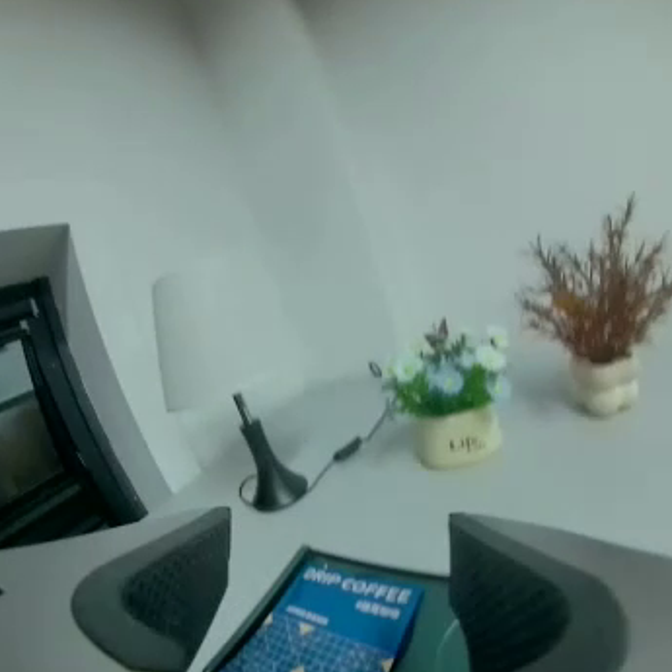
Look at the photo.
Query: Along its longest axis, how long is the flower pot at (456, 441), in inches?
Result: Probably 4.4 in.
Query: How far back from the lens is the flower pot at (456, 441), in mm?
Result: About 367 mm.
